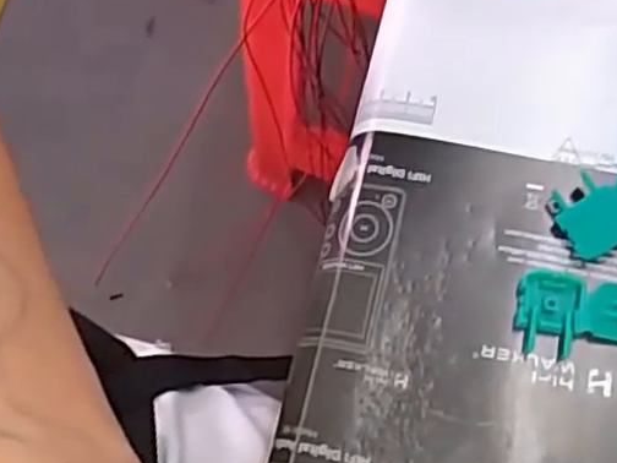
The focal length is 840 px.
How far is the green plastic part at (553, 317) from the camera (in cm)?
25.9
